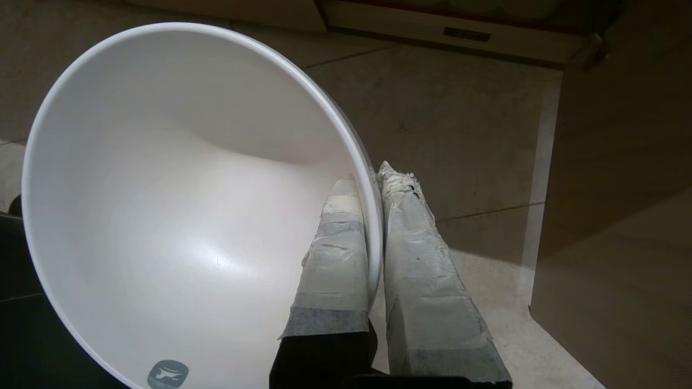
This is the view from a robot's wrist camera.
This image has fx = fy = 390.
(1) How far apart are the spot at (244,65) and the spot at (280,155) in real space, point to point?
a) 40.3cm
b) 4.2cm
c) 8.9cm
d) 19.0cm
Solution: b) 4.2cm
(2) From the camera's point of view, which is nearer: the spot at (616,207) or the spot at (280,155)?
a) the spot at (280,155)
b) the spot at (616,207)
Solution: a) the spot at (280,155)
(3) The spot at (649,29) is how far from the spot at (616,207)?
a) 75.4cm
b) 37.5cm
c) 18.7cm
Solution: c) 18.7cm
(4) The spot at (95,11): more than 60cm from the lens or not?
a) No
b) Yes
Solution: b) Yes
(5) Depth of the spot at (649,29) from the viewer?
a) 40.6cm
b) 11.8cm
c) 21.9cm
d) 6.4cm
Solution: a) 40.6cm
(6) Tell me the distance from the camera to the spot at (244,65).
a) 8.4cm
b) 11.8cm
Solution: b) 11.8cm
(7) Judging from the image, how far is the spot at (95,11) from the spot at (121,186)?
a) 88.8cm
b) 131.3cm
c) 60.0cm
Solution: a) 88.8cm
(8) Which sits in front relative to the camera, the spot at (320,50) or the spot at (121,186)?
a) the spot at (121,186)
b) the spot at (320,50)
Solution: a) the spot at (121,186)
